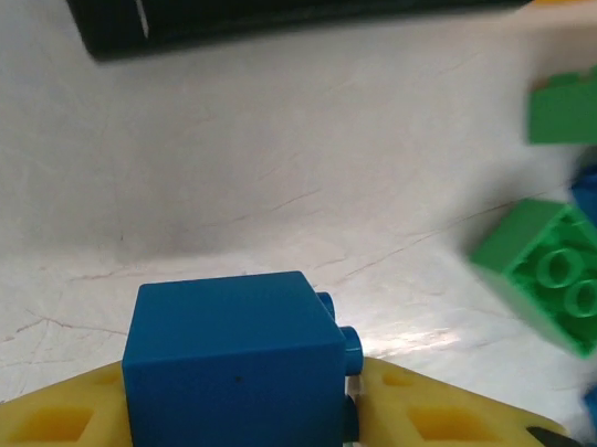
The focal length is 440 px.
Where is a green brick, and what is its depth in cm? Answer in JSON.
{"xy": [568, 107], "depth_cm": 13.8}
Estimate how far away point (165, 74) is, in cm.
13.8
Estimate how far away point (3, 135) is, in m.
0.134
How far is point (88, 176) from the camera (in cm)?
14.0
